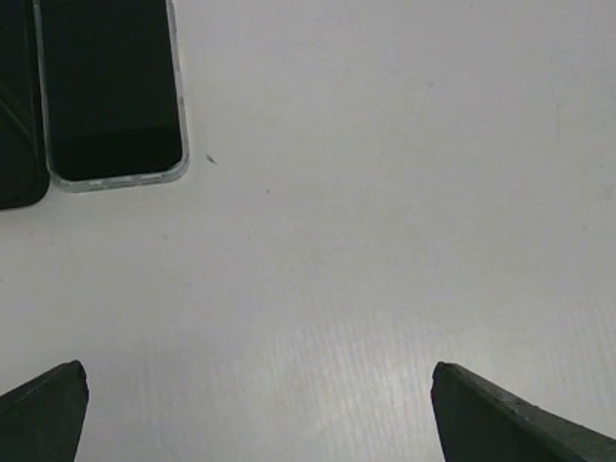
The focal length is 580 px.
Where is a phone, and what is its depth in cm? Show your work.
Pixel: (115, 107)
Edges: (41, 68), (176, 58)
Apparent size = sqrt((176 - 41)^2 + (68 - 58)^2) = 135 px
Physical size ≈ 7.3 cm
Depth = focal length * physical size / apparent size = 580 * 7.3 / 135 = 31.4 cm
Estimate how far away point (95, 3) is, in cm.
32.1
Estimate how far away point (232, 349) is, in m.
0.304
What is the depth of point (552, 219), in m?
0.325
